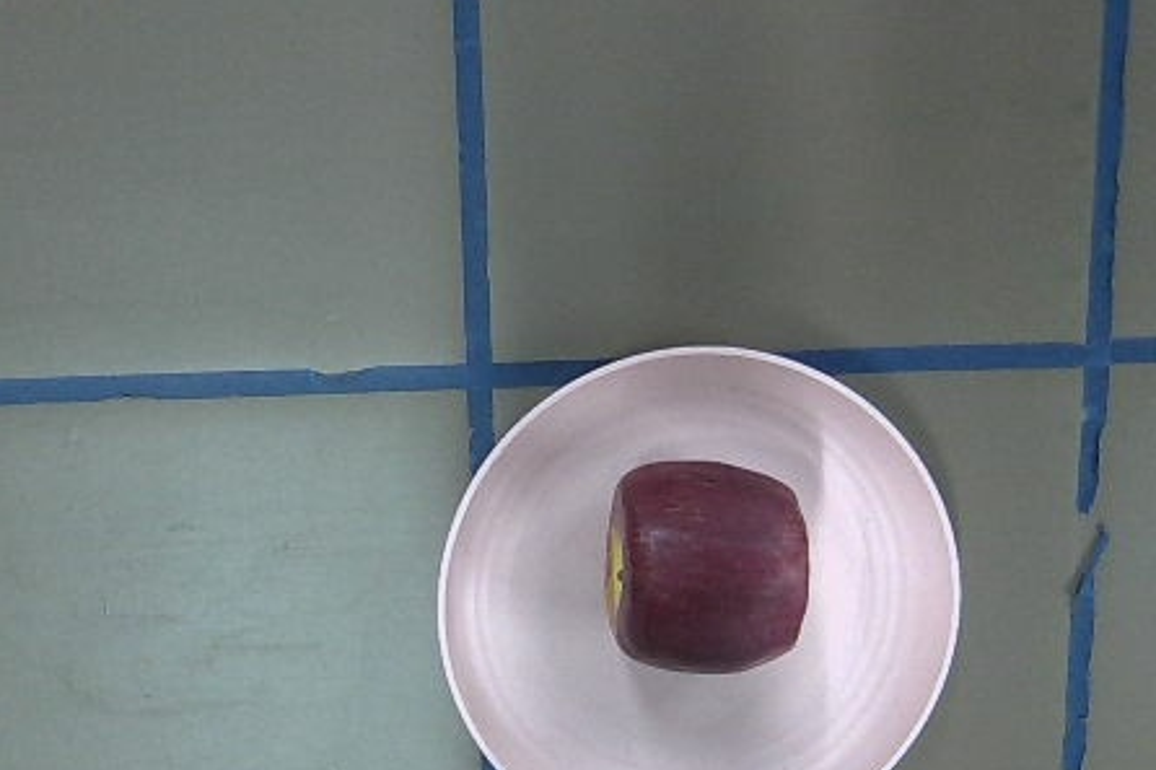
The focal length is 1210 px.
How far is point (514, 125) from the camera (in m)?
0.447
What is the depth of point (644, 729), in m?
0.483
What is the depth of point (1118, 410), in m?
0.472
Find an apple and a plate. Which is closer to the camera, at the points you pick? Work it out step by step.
Apple: at (706, 537), depth ≈ 39.8 cm
Plate: at (659, 763), depth ≈ 48.5 cm
Depths: 39.8 < 48.5
Closer to the camera: apple
